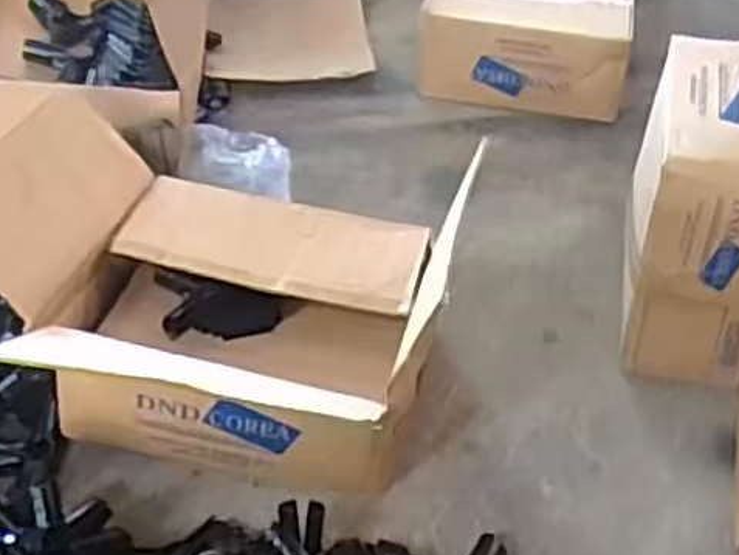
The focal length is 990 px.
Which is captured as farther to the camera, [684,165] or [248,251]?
[248,251]

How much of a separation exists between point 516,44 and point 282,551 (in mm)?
982

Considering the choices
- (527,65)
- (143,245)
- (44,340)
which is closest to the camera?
(44,340)

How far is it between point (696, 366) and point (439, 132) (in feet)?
2.01

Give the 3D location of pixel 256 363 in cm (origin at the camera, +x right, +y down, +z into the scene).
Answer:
(-11.3, 8.7, 102.3)

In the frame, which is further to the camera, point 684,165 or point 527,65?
point 527,65

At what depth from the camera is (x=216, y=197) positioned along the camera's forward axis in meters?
1.14

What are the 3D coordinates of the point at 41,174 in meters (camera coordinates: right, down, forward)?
(-0.315, -0.099, 1.008)

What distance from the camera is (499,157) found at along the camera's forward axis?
4.964 ft

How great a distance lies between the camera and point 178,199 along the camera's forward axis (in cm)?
112.3

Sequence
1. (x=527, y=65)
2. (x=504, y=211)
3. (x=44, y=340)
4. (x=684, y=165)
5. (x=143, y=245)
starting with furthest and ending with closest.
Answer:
(x=527, y=65)
(x=504, y=211)
(x=143, y=245)
(x=684, y=165)
(x=44, y=340)

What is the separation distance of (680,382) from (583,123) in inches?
22.61

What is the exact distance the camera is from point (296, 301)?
3.544 feet

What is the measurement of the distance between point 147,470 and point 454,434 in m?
0.32

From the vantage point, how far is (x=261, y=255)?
1093 mm

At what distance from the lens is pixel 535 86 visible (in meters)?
1.57

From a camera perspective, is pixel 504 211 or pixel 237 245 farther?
pixel 504 211

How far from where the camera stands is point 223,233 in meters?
1.10

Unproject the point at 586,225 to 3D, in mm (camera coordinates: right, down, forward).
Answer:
(300, -72, 1352)

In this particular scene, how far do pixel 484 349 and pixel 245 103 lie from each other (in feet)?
2.08

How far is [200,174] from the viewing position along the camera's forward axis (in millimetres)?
1281

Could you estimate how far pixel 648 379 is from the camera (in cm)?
112.6

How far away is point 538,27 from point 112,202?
77.5 centimetres
